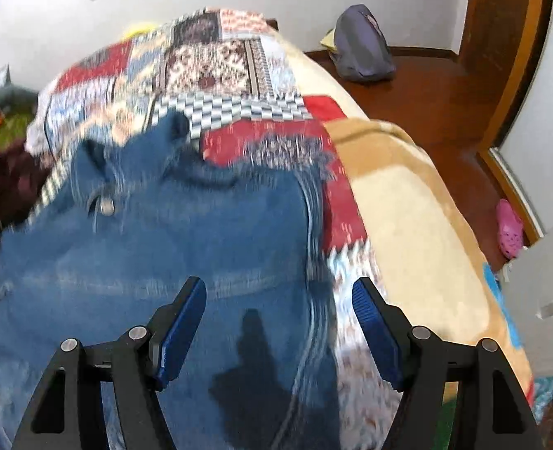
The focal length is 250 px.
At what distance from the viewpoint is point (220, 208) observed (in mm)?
246

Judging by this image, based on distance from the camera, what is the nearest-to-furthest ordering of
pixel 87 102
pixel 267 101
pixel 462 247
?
1. pixel 462 247
2. pixel 267 101
3. pixel 87 102

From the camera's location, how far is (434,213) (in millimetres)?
217

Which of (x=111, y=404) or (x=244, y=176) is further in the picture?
(x=244, y=176)

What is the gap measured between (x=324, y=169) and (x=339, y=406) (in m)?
0.215

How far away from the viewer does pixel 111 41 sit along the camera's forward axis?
0.951m

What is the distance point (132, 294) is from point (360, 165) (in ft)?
0.834

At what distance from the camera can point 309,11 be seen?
106.8 centimetres

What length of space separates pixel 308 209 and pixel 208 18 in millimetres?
695

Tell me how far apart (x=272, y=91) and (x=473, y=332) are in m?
0.451

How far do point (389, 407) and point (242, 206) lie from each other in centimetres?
21.2

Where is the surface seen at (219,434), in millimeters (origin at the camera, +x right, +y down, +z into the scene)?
(-37, 138, 122)

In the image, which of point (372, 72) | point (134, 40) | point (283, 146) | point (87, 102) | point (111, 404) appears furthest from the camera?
point (372, 72)

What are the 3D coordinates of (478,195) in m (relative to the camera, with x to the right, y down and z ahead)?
(0.798, -0.109, 0.766)

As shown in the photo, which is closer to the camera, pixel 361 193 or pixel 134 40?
pixel 361 193

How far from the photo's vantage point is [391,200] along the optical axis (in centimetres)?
22.4

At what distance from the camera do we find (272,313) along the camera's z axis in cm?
16.9

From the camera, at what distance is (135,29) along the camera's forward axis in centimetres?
95.1

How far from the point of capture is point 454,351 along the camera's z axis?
0.205 feet

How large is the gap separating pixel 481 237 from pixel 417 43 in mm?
1483

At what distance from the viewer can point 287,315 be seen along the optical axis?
166 millimetres

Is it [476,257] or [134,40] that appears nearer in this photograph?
[476,257]

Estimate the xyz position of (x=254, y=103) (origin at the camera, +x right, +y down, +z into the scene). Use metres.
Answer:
(-0.034, -0.185, 0.356)
